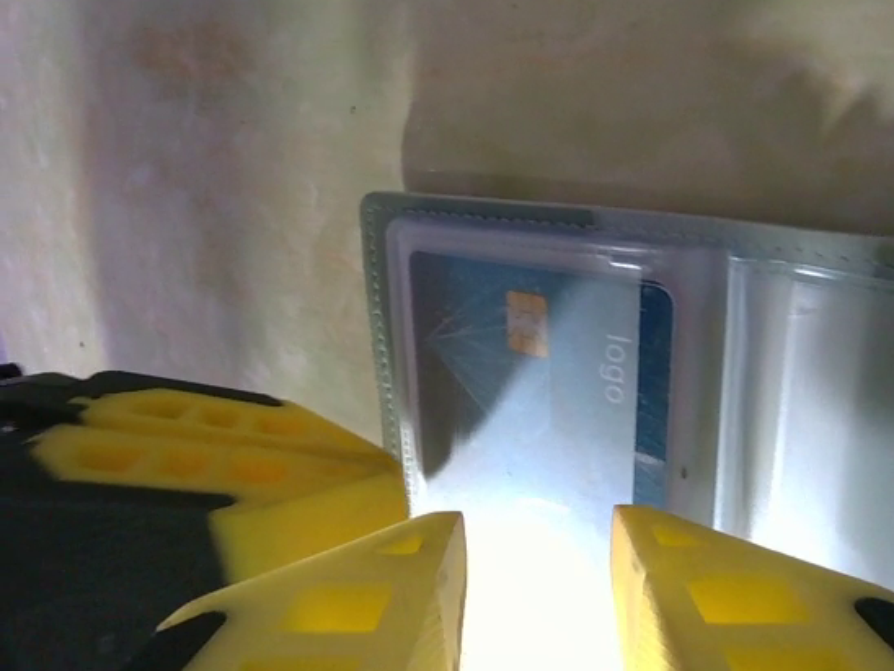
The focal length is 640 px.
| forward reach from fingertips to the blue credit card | 1.0 inches |
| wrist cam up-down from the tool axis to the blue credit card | 0.7 inches up |
